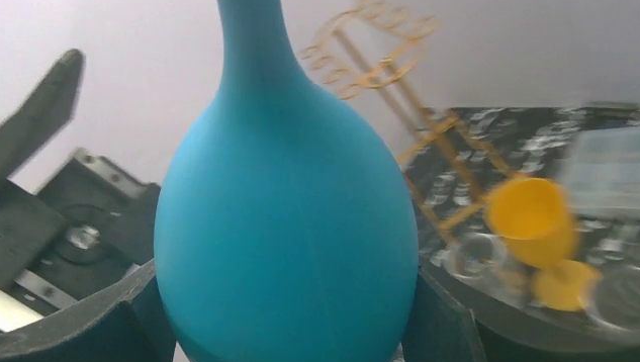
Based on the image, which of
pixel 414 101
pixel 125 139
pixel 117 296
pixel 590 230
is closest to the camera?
pixel 117 296

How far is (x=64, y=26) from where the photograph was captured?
652 mm

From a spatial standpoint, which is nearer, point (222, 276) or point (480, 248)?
point (222, 276)

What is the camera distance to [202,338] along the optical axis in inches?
3.73

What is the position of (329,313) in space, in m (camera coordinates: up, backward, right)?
(-0.028, -0.092, 0.002)

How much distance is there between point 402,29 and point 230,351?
0.881 m

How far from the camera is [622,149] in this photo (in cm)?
62.6

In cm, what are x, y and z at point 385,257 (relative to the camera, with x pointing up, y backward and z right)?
(-1.7, -9.6, 1.4)

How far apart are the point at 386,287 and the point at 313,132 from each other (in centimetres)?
3.9

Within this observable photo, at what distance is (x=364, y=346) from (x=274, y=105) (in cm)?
5.8

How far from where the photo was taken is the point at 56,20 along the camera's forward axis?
0.643 m

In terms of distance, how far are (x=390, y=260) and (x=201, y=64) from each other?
0.756 meters

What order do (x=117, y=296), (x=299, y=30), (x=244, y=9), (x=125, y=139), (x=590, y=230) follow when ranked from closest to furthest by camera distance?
(x=244, y=9)
(x=117, y=296)
(x=590, y=230)
(x=125, y=139)
(x=299, y=30)

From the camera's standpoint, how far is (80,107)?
673mm

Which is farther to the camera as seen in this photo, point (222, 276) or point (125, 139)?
point (125, 139)

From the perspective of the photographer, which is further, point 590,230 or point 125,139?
point 125,139

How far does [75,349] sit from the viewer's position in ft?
0.226

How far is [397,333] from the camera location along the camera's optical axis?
0.109 m

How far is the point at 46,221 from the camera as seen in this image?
0.242m

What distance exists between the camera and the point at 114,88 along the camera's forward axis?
0.700 metres

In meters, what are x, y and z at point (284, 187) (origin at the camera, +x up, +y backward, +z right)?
(-0.001, -0.083, -0.007)

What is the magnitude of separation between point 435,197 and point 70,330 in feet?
2.578
